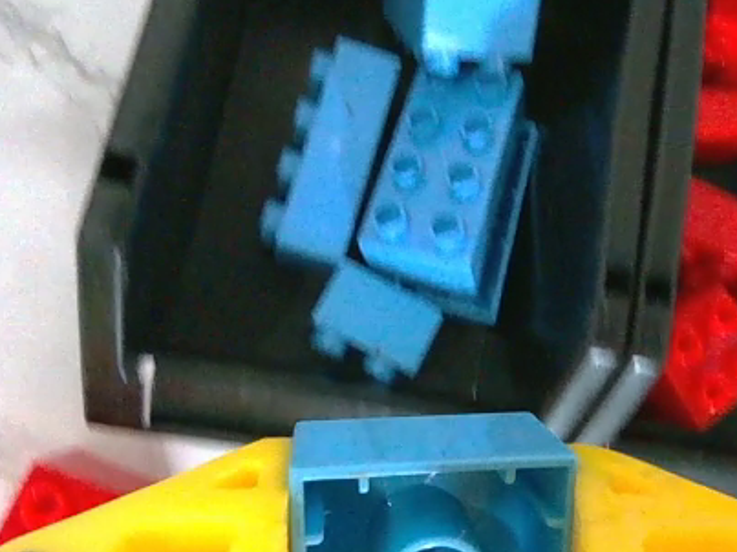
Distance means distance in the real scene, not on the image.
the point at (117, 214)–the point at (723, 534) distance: 0.123 m.
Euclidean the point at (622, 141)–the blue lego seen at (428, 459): 0.115 m.
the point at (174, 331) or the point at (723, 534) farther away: The point at (174, 331).
